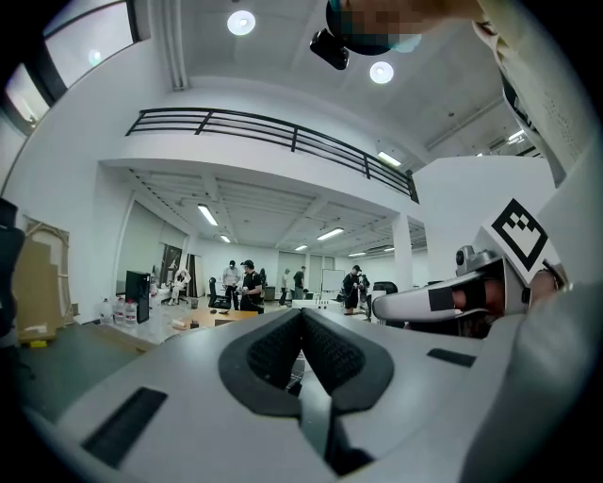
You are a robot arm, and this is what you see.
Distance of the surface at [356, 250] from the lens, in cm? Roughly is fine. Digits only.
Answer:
640
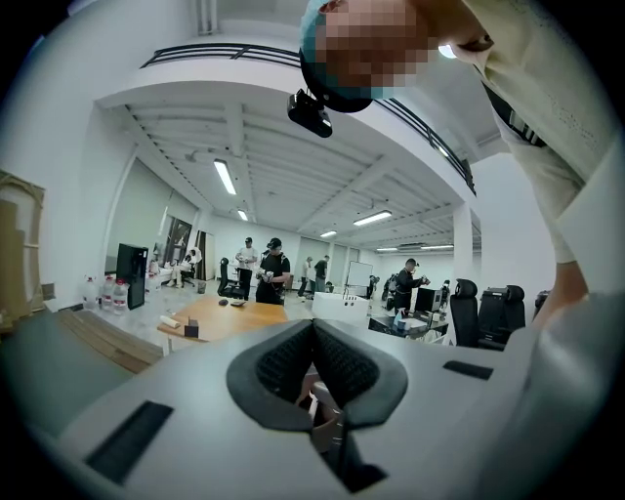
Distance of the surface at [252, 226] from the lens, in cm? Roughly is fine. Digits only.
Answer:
607
